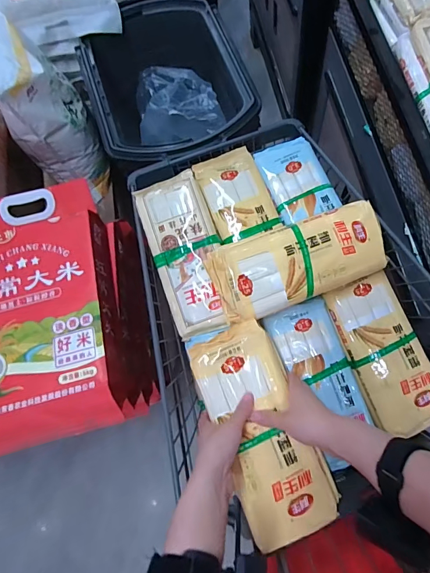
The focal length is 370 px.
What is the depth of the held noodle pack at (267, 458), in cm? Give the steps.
Endpoints: (227, 328), (305, 538)
Real size ≈ 30.0 cm
Size in the image = √((305 - 227)² + (538 - 328)²) = 224 px
Depth = focal length · real size / size in the image = 370 · 30.0 / 224 = 49.6 cm
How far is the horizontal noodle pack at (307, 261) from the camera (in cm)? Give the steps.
Endpoints: (214, 289), (382, 233)
Real size ≈ 26.2 cm
Size in the image = √((382 - 214)² + (289 - 233)²) = 177 px
Depth = focal length · real size / size in the image = 370 · 26.2 / 177 = 54.8 cm
